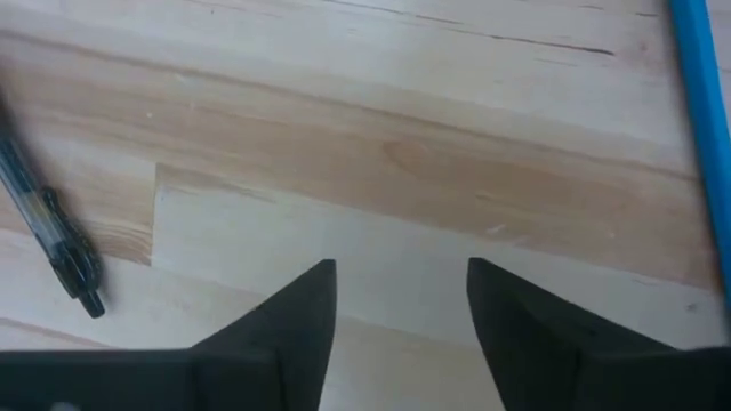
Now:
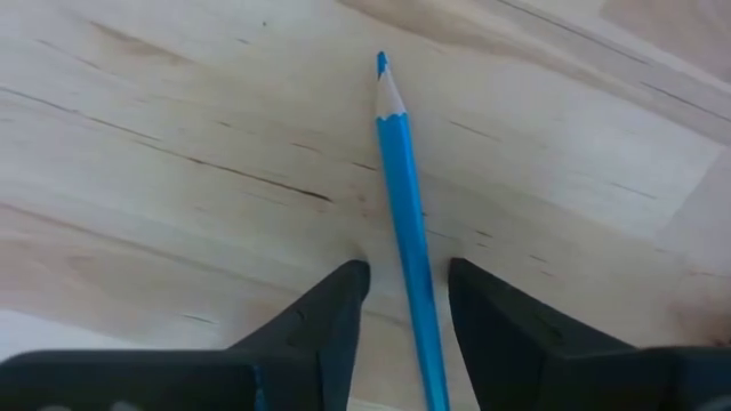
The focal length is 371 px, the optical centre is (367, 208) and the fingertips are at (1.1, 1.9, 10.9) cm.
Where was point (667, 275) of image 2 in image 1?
out of view
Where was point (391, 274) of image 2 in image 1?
[673, 122]
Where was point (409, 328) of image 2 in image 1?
[698, 184]
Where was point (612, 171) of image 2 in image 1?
out of view
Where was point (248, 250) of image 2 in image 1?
[542, 114]
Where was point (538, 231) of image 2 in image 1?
out of view
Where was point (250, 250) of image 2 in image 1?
[544, 114]
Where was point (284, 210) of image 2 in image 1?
[575, 71]
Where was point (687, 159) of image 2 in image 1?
out of view
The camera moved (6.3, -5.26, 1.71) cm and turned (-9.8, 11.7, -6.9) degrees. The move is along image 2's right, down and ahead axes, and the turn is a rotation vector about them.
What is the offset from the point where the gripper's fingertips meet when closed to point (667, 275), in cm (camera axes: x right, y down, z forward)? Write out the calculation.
Same point in image 1: out of view, so can't triangulate
Depth ≈ 10.4 cm
Right of the camera = (x - centre x) × depth / focal length = (667 - 367) × 10.4 / 371 = 8.4 cm
Down from the camera = (y - centre y) × depth / focal length = (275 - 208) × 10.4 / 371 = 1.9 cm
Offset = (right, down, depth) - fingertips = (8.4, 1.9, 10.4) - (1.1, 1.9, 10.9) = (7.3, 0.0, -0.5) cm
Would the fingertips close on that exact spot? no
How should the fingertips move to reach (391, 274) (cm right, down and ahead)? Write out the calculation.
Same point in image 1: (673, 122)
Lens distortion: small
Without the rotation = (673, 122) rotated by (9.8, -11.7, 6.9) degrees = (583, 99)
Shift in x = 583 - 391 = 192 px
Pixels from centre = 583 - 367 = 216 px
Depth = (focal length × move right - pixels from centre × move ahead) / shift = (371 × 6.3 - 216 × 1.71) / 192 = (2337.3 - 369.36) / 192 = 1967.94 / 192 = 10.2 cm
Right of the camera = (x - centre x) × depth / focal length = (391 - 367) × 10.2 / 371 = 0.7 cm
Down from the camera = (y - centre y) × depth / focal length = (274 - 208) × 10.2 / 371 = 1.8 cm
Offset = (right, down, depth) - fingertips = (0.7, 1.8, 10.2) - (1.1, 1.9, 10.9) = (-0.4, -0.1, -0.7) cm
Would the fingertips close on that exact spot? yes
